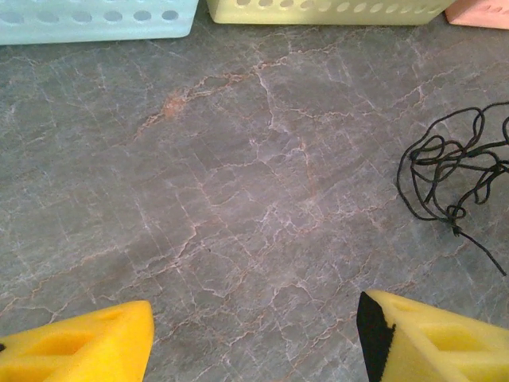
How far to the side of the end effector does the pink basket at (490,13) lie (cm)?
For the pink basket at (490,13): 20 centimeters to the right.
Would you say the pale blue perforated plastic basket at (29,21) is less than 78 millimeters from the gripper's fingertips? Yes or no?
no
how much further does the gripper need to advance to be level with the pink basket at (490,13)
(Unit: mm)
Approx. 242 millimeters.
